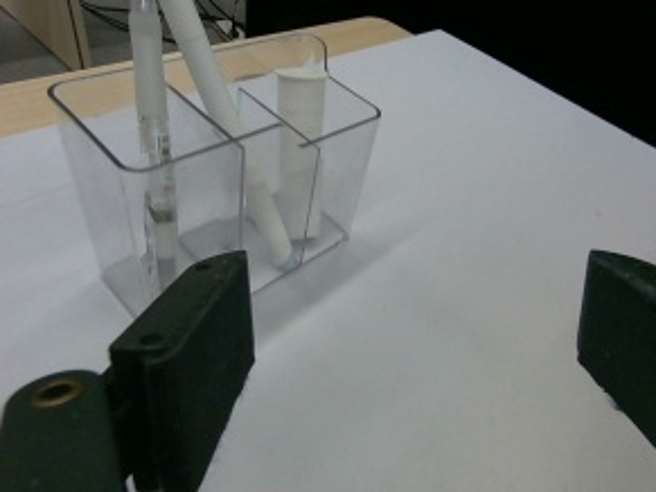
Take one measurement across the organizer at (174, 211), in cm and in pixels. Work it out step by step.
Actual span ≈ 13.4 cm
Opposite edges: (82, 205), (375, 133)
Span in the image = sqrt((375 - 82)^2 + (205 - 133)^2) = 302 px
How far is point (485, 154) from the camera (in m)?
0.40
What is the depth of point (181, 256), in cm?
19.4
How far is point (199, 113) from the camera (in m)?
0.19
